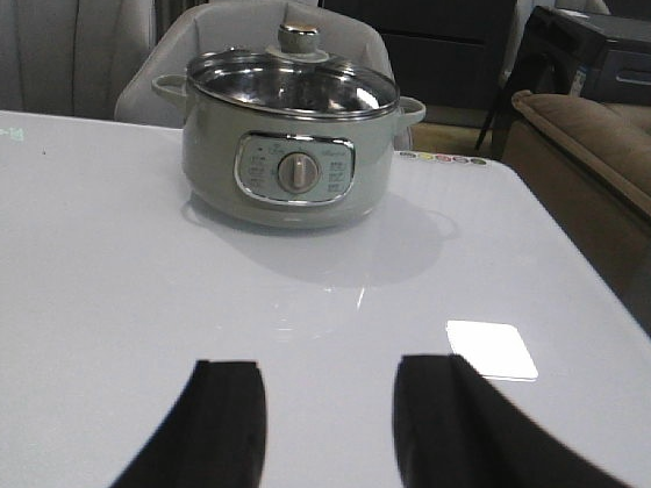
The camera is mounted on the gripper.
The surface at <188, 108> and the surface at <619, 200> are 97 centimeters apart.
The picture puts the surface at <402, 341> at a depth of 49 centimeters.
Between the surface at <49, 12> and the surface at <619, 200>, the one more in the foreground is the surface at <619, 200>.
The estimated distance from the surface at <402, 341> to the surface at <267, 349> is 12 centimeters.
